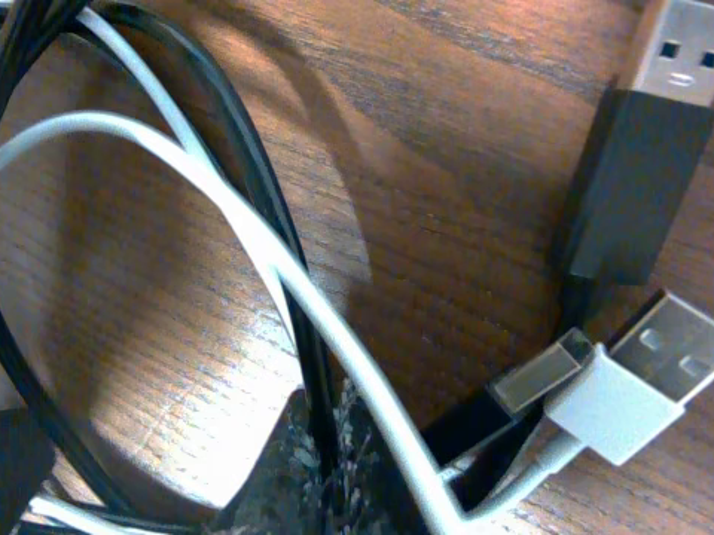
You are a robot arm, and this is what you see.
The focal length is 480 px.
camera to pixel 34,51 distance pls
Its depth is about 9.1 centimetres.
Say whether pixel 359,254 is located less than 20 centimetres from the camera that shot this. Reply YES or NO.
YES
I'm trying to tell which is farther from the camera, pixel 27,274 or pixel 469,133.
The farther one is pixel 27,274.
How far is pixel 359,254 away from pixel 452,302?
Best guess: 1.9 centimetres.
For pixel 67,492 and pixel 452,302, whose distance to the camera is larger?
That would be pixel 67,492.
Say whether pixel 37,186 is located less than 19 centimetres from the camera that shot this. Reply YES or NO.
YES
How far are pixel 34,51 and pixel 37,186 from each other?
Close to 2.8 centimetres.
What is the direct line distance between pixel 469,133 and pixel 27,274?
I get 10.2 centimetres.
